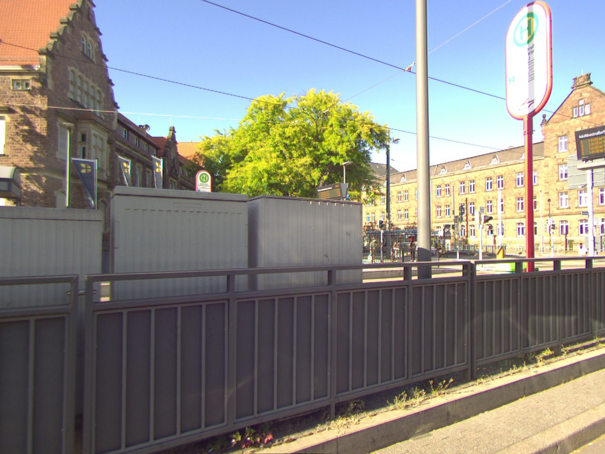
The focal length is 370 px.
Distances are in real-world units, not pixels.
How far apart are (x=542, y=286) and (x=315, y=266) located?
2.69 metres

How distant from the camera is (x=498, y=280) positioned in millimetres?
3412

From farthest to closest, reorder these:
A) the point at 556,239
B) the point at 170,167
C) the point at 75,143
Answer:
the point at 556,239
the point at 170,167
the point at 75,143

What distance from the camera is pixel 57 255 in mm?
1736

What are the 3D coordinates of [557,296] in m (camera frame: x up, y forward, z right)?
(-0.71, 3.96, 2.67)

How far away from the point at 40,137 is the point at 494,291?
29440mm

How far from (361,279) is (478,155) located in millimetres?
61733

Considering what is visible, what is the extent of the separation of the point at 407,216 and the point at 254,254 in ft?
260

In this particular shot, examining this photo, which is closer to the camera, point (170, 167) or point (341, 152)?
point (341, 152)

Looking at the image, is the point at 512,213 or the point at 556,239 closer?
the point at 556,239

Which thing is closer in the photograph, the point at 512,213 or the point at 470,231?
the point at 512,213

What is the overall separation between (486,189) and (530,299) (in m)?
67.3

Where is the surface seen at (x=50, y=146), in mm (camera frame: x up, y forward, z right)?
(5306, 25239, -17353)

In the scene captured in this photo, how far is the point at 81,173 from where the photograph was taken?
2258 centimetres

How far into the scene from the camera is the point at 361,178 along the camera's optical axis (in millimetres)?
29935

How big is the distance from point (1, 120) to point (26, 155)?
3.04 m

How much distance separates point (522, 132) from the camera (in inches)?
163

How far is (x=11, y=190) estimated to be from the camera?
9.59 metres

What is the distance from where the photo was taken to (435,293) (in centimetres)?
1025

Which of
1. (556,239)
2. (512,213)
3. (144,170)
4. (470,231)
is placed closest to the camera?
(144,170)

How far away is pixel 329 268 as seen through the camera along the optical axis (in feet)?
7.80

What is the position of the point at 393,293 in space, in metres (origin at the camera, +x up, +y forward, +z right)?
(-1.75, 10.27, 2.50)

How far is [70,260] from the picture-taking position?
178 centimetres
